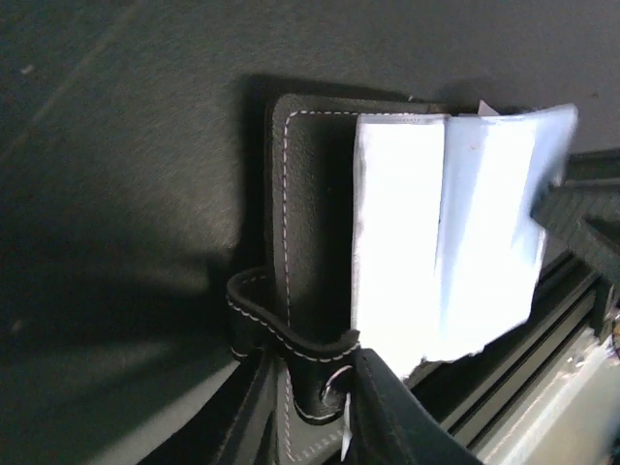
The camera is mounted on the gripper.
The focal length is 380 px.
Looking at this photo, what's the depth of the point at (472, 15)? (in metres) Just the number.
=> 0.124
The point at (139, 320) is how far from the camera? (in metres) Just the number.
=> 0.082
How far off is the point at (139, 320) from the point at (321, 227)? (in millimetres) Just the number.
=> 49
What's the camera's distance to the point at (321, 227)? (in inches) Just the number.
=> 4.0
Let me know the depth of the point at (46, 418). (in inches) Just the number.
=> 3.0
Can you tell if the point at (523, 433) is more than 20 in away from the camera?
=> nope
